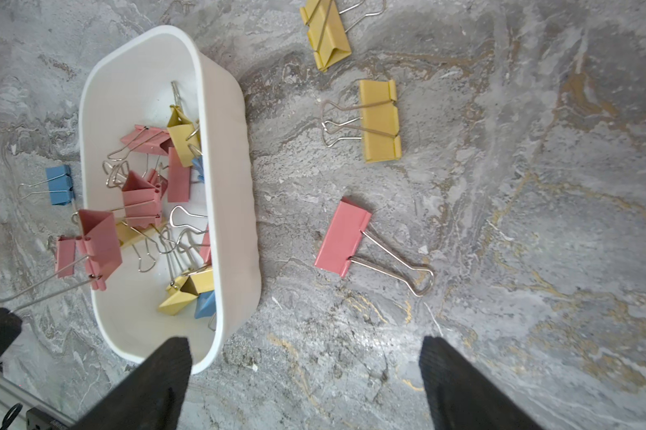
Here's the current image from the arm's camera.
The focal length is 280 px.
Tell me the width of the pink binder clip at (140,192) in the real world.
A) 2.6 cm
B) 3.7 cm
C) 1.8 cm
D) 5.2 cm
B)
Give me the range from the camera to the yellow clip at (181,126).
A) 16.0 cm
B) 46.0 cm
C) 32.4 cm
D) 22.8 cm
D)
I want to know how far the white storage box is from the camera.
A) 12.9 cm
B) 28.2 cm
B)
